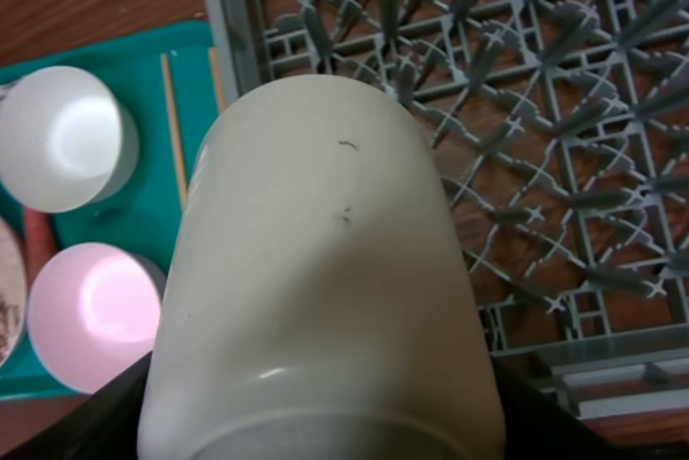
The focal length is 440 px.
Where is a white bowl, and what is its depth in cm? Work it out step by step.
Pixel: (67, 133)
Opposite edges: (38, 70), (84, 204)
Apparent span = sqrt((84 - 38)^2 + (204 - 70)^2) = 142 px
Actual span: about 11.6 cm
Distance from the camera = focal length * actual span / apparent span = 440 * 11.6 / 142 = 35.9 cm
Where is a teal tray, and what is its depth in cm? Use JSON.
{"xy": [129, 221], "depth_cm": 39.3}
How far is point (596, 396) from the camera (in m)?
0.250
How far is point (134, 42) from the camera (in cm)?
38.2
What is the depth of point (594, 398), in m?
0.248
